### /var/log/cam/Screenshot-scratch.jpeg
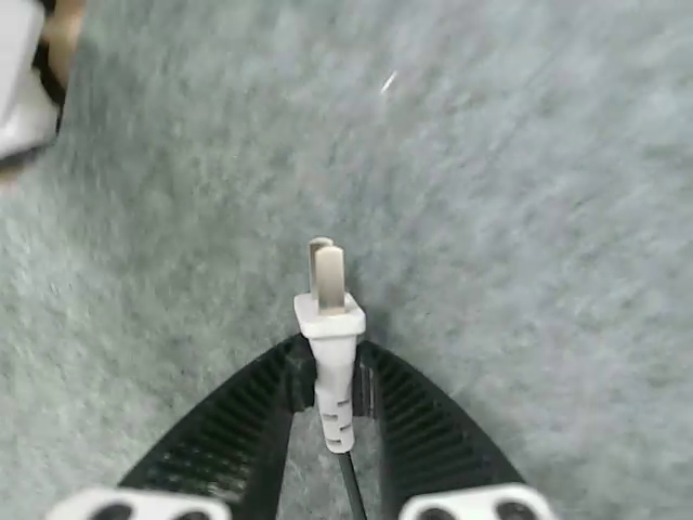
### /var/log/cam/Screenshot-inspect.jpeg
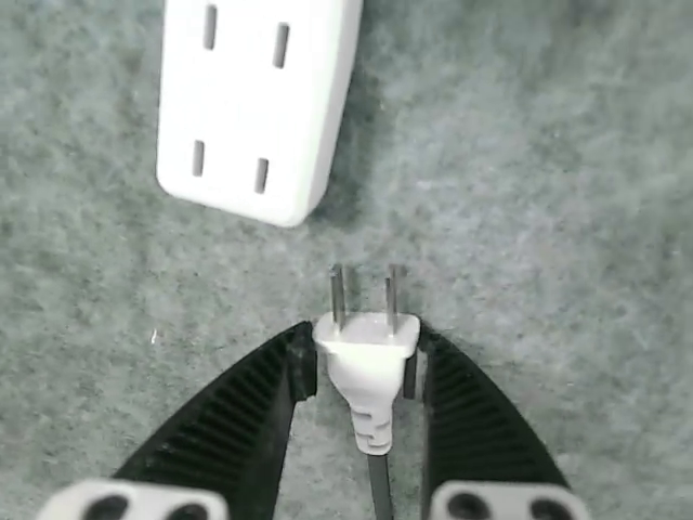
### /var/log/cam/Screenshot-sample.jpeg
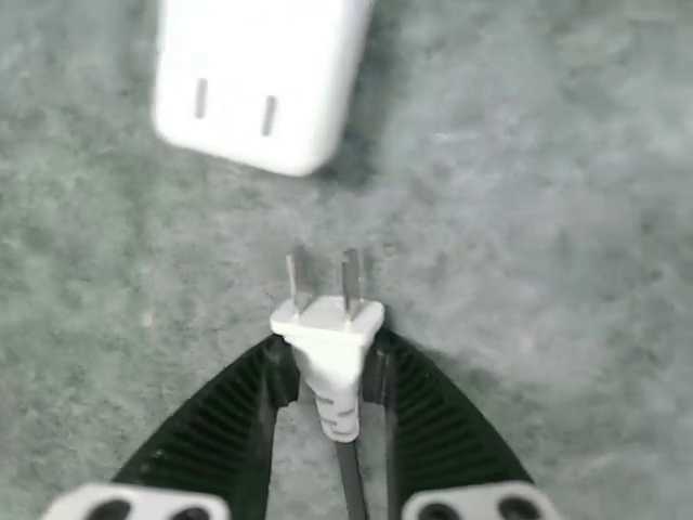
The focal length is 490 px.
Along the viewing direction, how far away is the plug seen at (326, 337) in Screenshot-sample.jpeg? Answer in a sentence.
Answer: The estimated depth of the plug seen at (326, 337) in Screenshot-sample.jpeg from the camera is 11.8 cm.
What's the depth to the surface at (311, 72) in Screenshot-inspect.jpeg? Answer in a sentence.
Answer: The camera sees the surface at (311, 72) in Screenshot-inspect.jpeg at a depth of 9.2 cm.
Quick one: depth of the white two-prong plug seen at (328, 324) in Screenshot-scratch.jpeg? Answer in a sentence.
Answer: The camera is separated from the white two-prong plug seen at (328, 324) in Screenshot-scratch.jpeg by 11.8 cm.
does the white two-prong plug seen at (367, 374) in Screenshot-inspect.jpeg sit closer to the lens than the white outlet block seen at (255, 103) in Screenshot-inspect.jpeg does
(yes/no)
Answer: no
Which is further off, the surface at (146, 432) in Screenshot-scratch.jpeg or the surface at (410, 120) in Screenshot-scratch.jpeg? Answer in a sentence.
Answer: Between the surface at (146, 432) in Screenshot-scratch.jpeg and the surface at (410, 120) in Screenshot-scratch.jpeg, the greater distance from the camera belongs to the surface at (146, 432) in Screenshot-scratch.jpeg.
